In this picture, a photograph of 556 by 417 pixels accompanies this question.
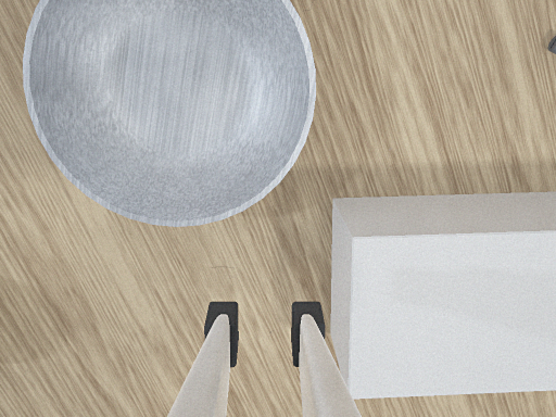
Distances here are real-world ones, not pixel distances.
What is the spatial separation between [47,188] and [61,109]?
5.4 cm

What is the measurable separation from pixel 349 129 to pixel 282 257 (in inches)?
3.28

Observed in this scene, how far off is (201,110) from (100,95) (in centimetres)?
5.2

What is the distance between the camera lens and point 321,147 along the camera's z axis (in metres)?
0.29

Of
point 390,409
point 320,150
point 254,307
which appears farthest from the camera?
point 390,409

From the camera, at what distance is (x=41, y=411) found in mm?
332

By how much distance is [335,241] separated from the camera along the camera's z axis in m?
0.29

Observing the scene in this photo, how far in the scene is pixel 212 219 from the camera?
26.3 cm

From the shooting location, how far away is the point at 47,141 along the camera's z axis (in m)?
0.25

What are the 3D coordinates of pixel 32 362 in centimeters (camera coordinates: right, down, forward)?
(-15.1, 9.4, 32.1)

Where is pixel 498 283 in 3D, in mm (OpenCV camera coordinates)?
(104, 36, 247)

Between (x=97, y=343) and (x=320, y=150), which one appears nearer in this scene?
(x=320, y=150)

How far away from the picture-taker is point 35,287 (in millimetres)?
306

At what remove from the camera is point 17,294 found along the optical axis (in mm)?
306

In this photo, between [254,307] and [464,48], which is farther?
[254,307]

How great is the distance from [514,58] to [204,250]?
19.9 cm

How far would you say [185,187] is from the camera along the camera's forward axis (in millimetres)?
276
